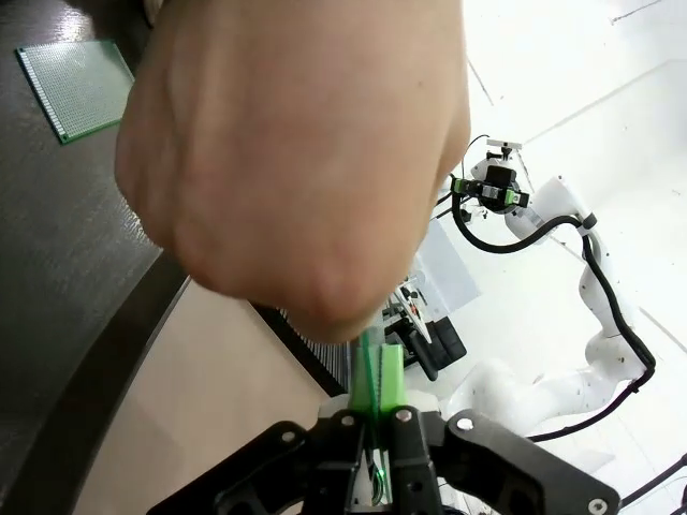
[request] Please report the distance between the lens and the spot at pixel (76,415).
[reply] The spot at pixel (76,415) appears at a camera distance of 18.4 centimeters.
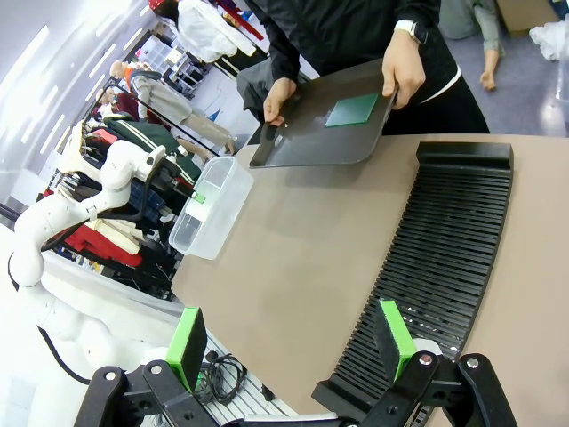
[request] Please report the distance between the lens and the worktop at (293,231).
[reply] The worktop at (293,231) appears at a camera distance of 76.1 centimeters.
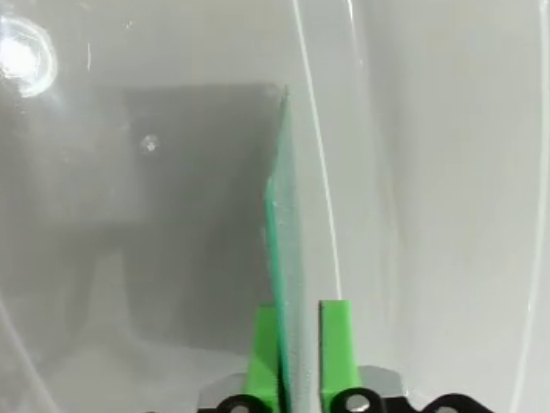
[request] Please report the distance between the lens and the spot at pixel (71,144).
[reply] The spot at pixel (71,144) appears at a camera distance of 15.0 centimeters.
